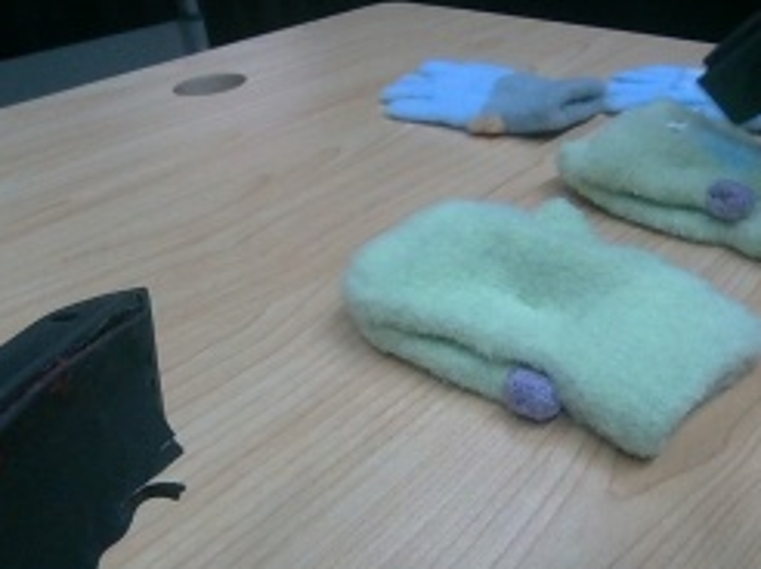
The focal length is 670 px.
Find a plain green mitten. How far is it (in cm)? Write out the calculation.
Position in the image: (542, 316)
Endpoints: (386, 233), (715, 390)
Apparent size = sqrt((715 - 386)**2 + (390 - 233)**2) = 365 px
Physical size ~ 10.5 cm
Distance = focal length * physical size / apparent size = 670 * 10.5 / 365 = 19.3 cm
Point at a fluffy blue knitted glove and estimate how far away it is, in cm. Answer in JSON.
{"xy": [484, 100], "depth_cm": 36.2}
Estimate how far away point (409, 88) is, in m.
0.40
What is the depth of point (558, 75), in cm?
42.3
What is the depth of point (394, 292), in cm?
19.7
